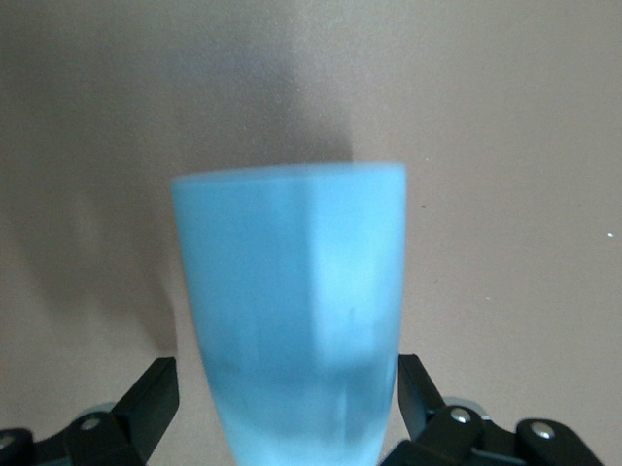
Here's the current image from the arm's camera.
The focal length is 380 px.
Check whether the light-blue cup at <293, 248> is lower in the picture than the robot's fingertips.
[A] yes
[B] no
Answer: [B]
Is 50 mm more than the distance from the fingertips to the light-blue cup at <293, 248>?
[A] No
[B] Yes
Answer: [A]
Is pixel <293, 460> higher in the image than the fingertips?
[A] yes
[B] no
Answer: [B]
